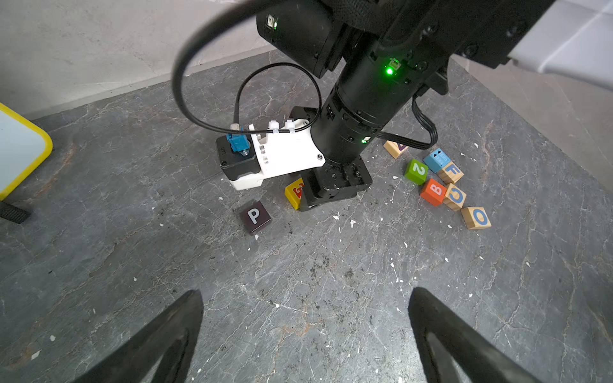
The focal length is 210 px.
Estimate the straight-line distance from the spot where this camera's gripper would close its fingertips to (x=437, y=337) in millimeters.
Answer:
51

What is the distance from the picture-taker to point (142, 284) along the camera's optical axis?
0.756ft

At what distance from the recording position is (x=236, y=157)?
19.0 centimetres

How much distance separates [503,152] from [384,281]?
1.214ft

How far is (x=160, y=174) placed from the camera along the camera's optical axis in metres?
0.285

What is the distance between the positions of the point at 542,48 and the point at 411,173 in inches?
10.04

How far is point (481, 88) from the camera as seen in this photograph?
0.511m

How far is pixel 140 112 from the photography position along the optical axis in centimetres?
32.0

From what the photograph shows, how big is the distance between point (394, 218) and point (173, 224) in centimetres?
29.9

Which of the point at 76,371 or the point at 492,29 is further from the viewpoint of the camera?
the point at 76,371

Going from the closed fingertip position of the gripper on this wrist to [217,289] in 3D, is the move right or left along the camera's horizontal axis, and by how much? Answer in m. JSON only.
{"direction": "left", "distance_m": 0.099}

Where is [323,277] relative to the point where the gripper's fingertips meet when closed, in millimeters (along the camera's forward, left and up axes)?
(170, -22, -59)

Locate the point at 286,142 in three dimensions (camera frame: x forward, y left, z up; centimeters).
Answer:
(20.5, 1.8, 3.6)

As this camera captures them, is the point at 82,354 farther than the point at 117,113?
No

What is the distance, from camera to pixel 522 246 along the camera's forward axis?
338 millimetres

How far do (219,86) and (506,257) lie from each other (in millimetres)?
526

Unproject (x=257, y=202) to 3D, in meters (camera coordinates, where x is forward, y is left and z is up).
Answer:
(0.277, 0.063, -0.024)

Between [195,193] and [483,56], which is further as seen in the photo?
[195,193]

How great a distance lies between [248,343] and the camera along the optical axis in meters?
0.224

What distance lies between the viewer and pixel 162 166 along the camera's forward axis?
29.0cm

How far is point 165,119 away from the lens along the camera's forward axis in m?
0.322

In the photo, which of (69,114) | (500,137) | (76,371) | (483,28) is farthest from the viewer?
(500,137)

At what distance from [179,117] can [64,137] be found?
140 millimetres

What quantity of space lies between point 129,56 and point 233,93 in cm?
15.6

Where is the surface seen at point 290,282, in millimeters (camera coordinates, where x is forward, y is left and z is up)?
(257, 19, -112)

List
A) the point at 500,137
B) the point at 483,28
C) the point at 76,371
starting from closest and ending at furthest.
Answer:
the point at 483,28, the point at 76,371, the point at 500,137

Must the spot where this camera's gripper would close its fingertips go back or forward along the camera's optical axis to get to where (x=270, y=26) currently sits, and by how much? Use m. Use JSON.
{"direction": "forward", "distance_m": 0.054}
